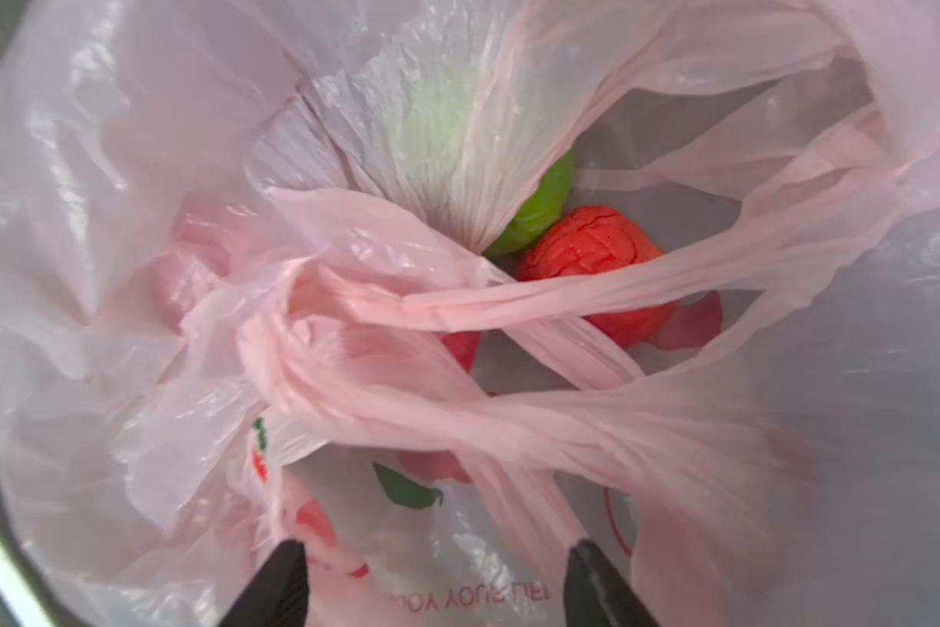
### Along the approach direction, how far must the gripper still advance to reach the pink bag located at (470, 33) in cm? Use a full sentence.
The fingertips would come level with the pink bag after a forward move of 7.0 centimetres.

### wrist cam: the pink bag above or below the jaws' center line, how far
(in cm) Use a full sentence.
Viewed through the wrist-mounted camera, the pink bag is displaced vertically from the gripper's boresight by 8.0 centimetres up.

